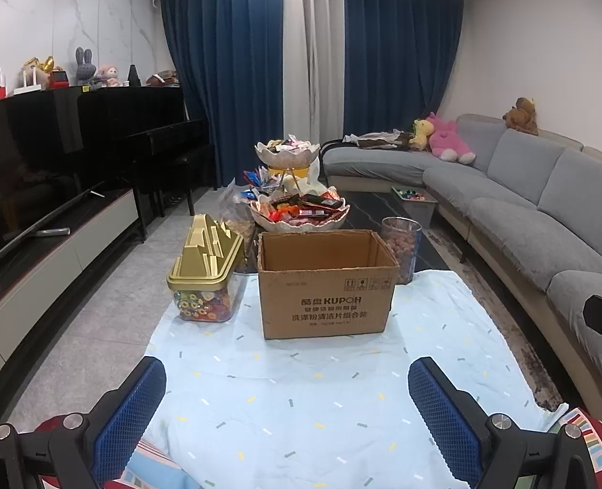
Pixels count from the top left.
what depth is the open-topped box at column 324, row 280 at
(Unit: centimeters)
47.3

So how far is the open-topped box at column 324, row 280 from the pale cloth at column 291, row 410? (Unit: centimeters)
21.2

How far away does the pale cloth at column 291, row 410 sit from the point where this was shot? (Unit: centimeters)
39.4

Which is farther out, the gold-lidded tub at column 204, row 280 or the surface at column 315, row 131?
surface at column 315, row 131

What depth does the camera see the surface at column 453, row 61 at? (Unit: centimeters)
237.2

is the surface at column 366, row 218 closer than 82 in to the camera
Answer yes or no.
yes

